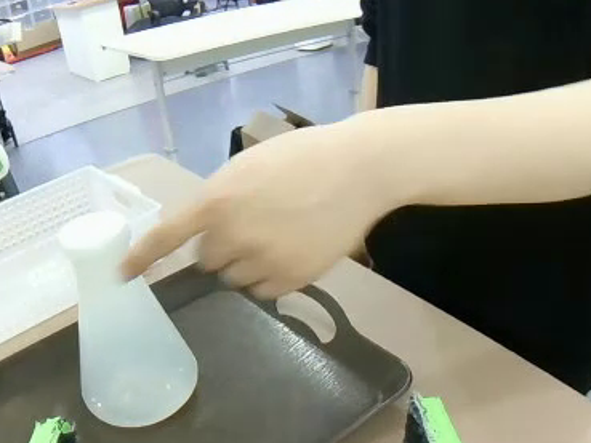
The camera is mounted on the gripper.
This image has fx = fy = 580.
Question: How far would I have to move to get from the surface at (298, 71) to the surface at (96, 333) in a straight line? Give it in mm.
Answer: Approximately 4737 millimeters

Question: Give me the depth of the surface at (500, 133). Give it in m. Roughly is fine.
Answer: Approximately 0.33 meters

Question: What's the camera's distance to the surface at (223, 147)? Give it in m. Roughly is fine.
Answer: Approximately 3.52 meters

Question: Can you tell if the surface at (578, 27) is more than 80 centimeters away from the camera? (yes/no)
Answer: No

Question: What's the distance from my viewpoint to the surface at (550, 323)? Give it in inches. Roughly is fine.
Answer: Approximately 22 inches

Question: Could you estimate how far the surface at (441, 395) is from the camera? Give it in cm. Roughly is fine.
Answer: Approximately 47 centimeters

